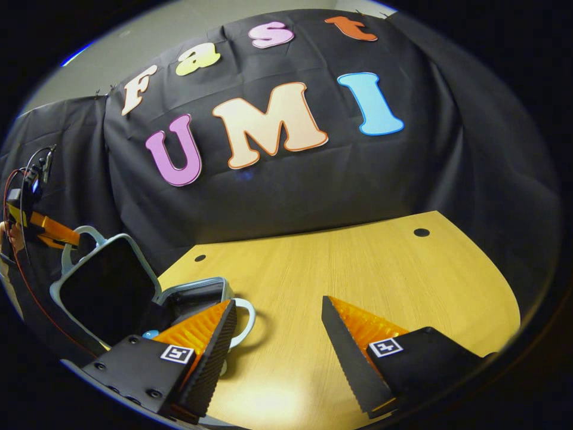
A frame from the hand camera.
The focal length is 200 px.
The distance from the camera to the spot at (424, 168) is 61 cm.
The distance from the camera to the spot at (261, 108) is 62 cm.
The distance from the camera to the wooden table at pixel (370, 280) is 43 cm.
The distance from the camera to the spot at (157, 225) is 88 cm.
